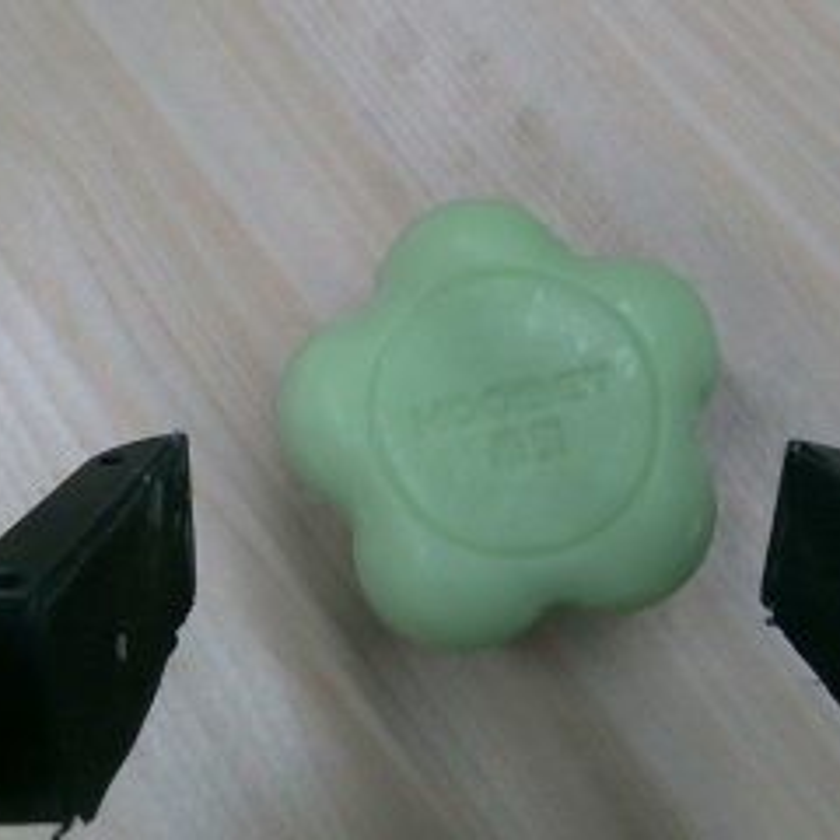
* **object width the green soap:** 5.7 cm
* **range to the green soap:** 10.3 cm
